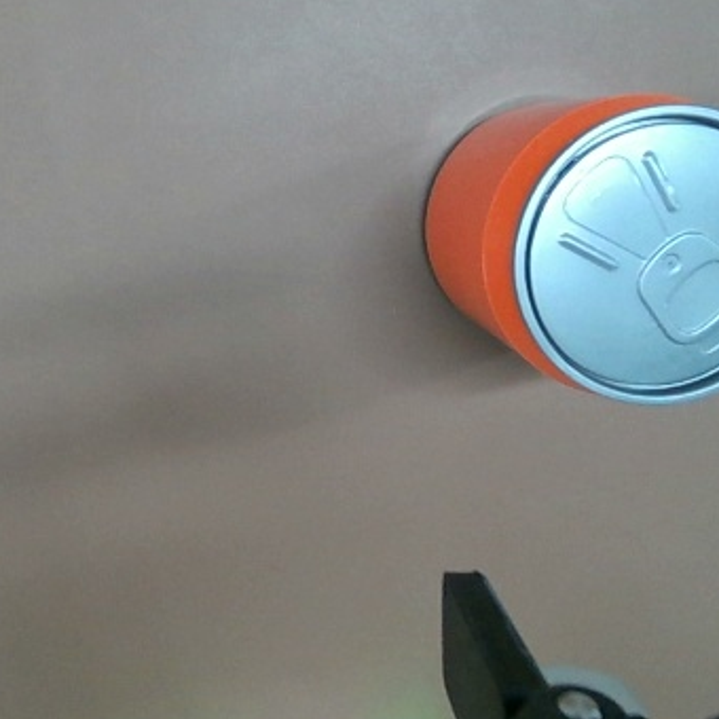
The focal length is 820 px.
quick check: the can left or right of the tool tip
right
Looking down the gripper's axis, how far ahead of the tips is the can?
roughly 28.4 cm
